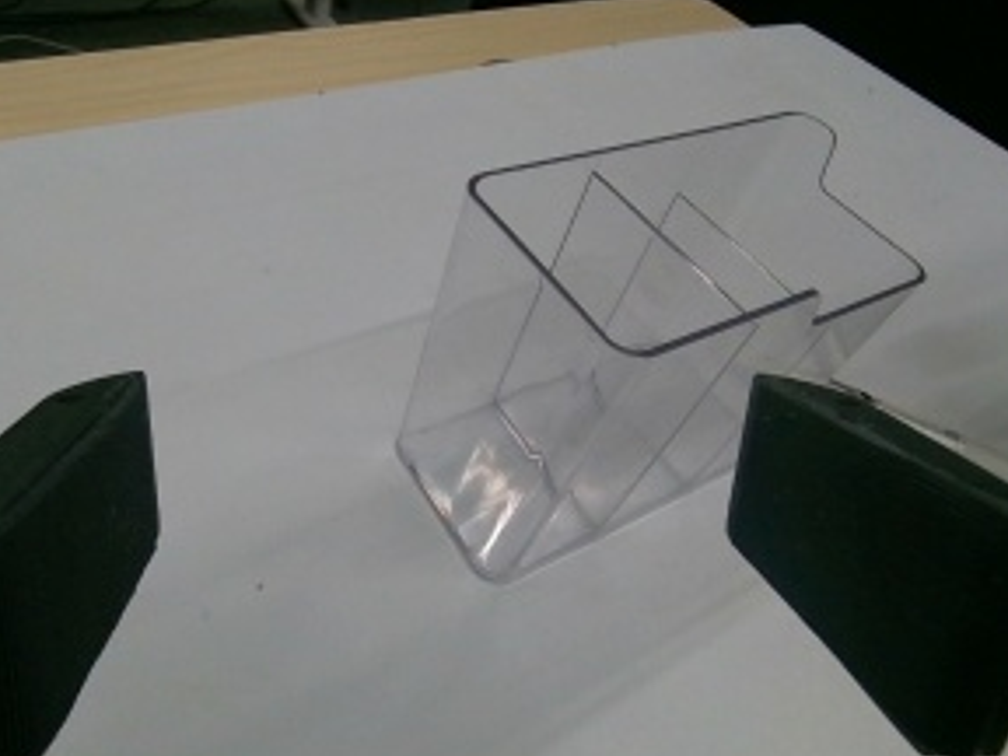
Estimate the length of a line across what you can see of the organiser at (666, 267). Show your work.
Real size ≈ 15.6 cm
Edges: (399, 454), (822, 181)
Size in pixels = √((822 − 399)² + (454 − 181)²) = 503 px
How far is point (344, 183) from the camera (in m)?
0.34
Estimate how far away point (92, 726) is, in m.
0.18
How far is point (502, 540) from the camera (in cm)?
21.6
